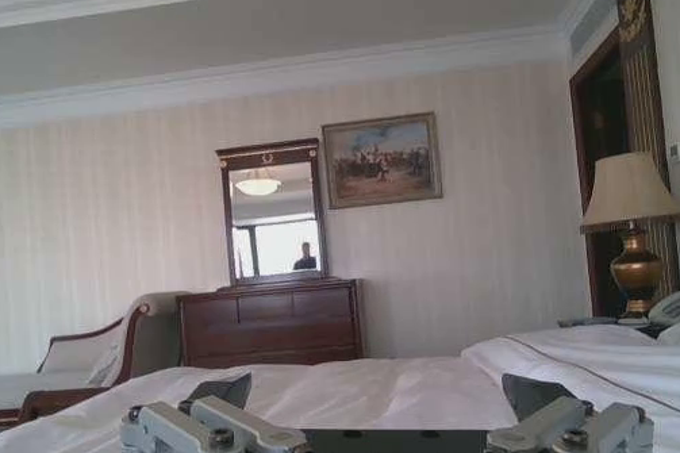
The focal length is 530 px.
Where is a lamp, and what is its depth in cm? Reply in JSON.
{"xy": [627, 196], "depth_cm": 222.3}
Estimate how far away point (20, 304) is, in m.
3.888
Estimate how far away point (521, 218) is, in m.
3.605
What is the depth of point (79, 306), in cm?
385.4
